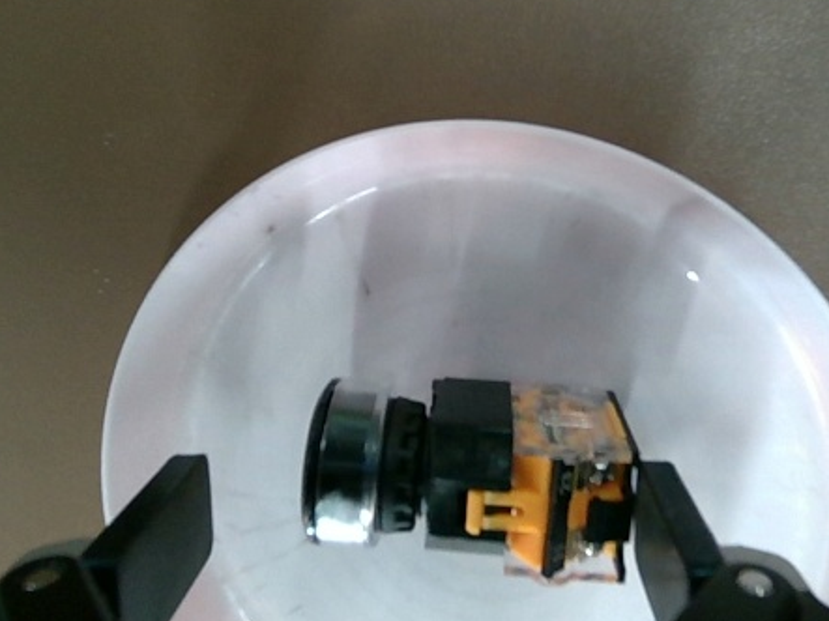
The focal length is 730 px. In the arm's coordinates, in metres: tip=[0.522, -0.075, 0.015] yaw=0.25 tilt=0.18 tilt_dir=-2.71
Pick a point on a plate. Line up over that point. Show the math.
Plate: at (405, 257)
Where the gripper would land: (430, 477)
Gap right in the picture ≈ -0.010 m
Gap up in the picture ≈ 0.047 m
Picture right, in the arm's axes = (cos(yaw), sin(yaw)) = (cos(0.25), sin(0.25)) = (0.969, 0.247)
Picture up, in the arm's axes = (-sin(yaw), cos(yaw)) = (-0.247, 0.969)
Move = gap right × picture right + gap up × picture up = -0.010 × (0.969, 0.247) + 0.047 × (-0.247, 0.969) = (-0.021, 0.043) m
Goal = tip + move = (0.522, -0.075) + (-0.021, 0.043) = (0.501, -0.032) m
Length of the move = √((-0.021)² + 0.043²) = 0.048 m
Already lined up (within 0.02 m)? 0.048 ≥ 0.02, so no
